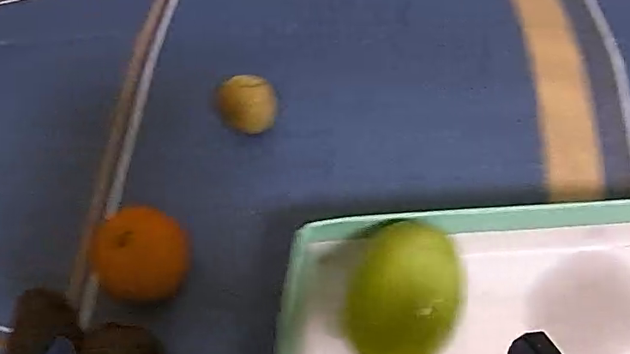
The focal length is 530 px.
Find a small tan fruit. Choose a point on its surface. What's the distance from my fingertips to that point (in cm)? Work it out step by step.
Where the fingertips would meet: at (291, 332), depth: about 12.9 cm
Small tan fruit: at (247, 103), depth: about 22.2 cm
Forward = object depth - fingertip depth = 22.2 - 12.9 = 9.3 cm
Right of the fingertips: about -1.8 cm
Down from the fingertips: about -7.2 cm
Total distance = sqrt(forward^2 + right^2 + down^2) = sqrt(9.3^2 + (-1.8)^2 + (-7.2)^2) = 11.9 cm
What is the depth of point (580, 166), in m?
0.198
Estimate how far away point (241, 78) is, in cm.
22.8
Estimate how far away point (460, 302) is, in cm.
15.8
